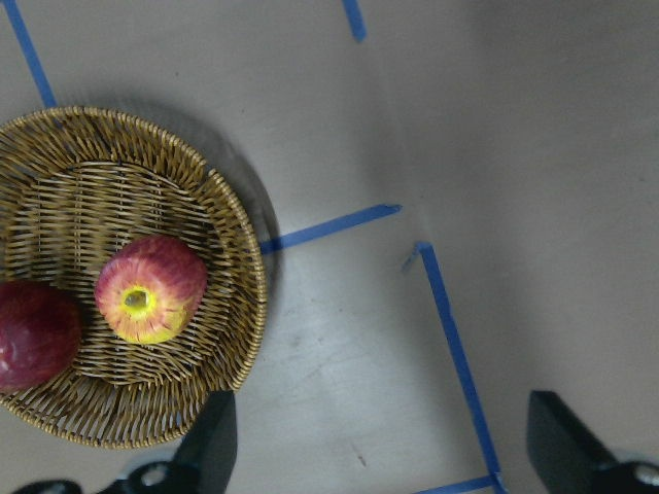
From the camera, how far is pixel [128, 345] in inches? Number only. 15.9
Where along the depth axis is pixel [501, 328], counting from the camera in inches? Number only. 15.0
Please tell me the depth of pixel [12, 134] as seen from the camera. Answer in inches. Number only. 13.6
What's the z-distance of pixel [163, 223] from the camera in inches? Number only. 14.8
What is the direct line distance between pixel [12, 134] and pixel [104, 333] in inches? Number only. 6.7
